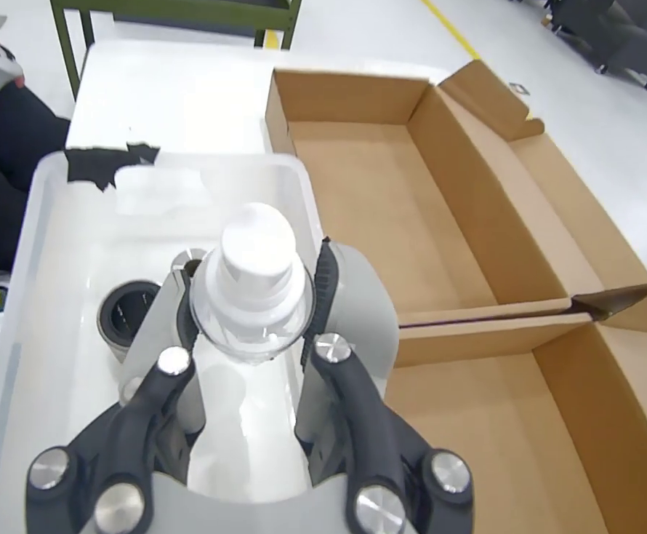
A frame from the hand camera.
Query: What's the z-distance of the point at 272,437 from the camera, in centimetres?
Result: roughly 25.8 cm
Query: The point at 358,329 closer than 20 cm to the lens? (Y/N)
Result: Y
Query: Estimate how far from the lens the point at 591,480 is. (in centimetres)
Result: roughly 30.8 cm
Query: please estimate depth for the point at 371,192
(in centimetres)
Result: roughly 42.3 cm
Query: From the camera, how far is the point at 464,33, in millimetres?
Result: roughly 2410 mm
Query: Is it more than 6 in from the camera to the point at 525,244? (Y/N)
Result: Y
